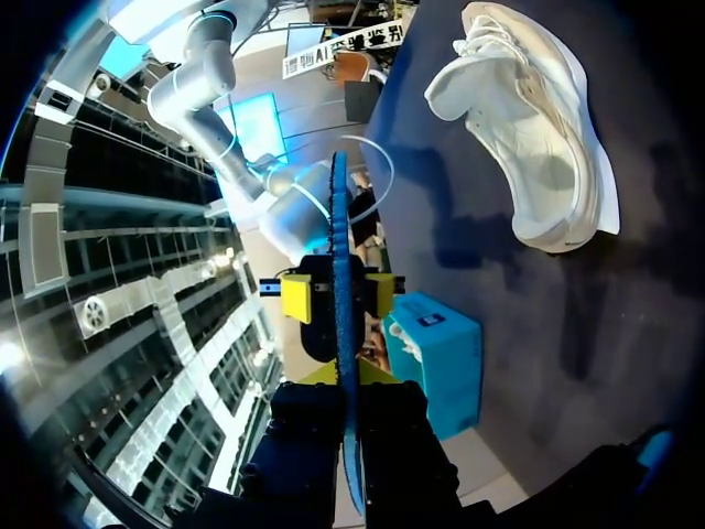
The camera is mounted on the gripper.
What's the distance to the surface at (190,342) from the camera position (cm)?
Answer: 402.2cm
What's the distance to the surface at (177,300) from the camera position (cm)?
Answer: 406.7cm
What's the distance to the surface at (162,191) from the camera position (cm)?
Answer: 392.1cm
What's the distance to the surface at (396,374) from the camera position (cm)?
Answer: 78.3cm
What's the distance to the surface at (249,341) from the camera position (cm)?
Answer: 640.8cm
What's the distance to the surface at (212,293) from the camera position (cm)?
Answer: 536.9cm
